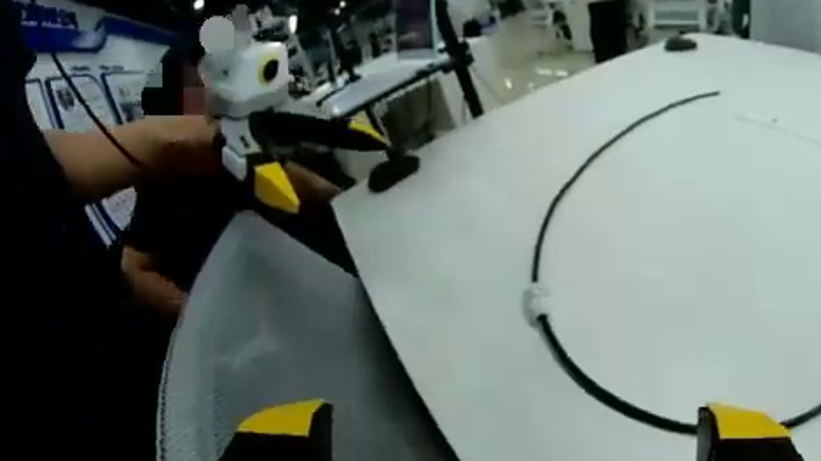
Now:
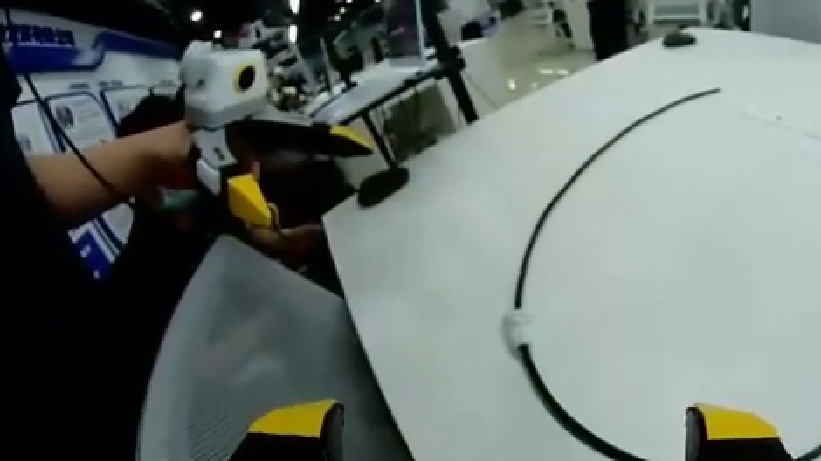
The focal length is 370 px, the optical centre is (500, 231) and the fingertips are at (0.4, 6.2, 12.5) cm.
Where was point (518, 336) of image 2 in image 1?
[537, 307]
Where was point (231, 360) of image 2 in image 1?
[254, 331]
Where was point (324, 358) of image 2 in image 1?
[343, 332]
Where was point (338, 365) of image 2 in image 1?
[356, 338]
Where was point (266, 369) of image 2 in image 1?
[289, 340]
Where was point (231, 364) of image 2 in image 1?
[254, 334]
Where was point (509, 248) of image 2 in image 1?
[521, 232]
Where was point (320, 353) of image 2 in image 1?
[339, 327]
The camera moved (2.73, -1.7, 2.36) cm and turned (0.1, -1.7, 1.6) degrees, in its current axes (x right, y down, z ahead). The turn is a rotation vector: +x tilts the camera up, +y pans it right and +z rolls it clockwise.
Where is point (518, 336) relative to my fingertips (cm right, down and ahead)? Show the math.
In image 1: (537, 307)
Lens distortion: small
With the camera's turn undone = (537, 307) rotated by (-0.1, 1.7, -1.6) degrees = (550, 307)
Parallax in x = 550 - 518 = 32 px
Pixels from centre = 550 - 500 = 50 px
Depth = (focal length × move right - pixels from centre × move ahead) / parallax = (370 × 2.73 - 50 × 2.36) / 32 = (1010.1 - 118) / 32 = 892.1 / 32 = 27.9 cm
Right of the camera ≈ 1.4 cm
Down from the camera ≈ 8.2 cm
From the fingertips = (right, down, depth) - fingertips = (1.4, 8.2, 27.9) - (0.4, 6.2, 12.5) = (1.0, 2.0, 15.4) cm
Would closing now pinch that exact spot? no
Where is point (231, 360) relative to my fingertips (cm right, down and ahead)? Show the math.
In image 1: (254, 331)
Lens distortion: too large to triangulate
Depth by eye ≈ 22.6 cm
Right of the camera ≈ -21.6 cm
Down from the camera ≈ 10.4 cm
From the fingertips = (right, down, depth) - fingertips = (-21.6, 10.4, 22.6) - (0.4, 6.2, 12.5) = (-22.0, 4.2, 10.1) cm
Would closing now pinch that exact spot? no
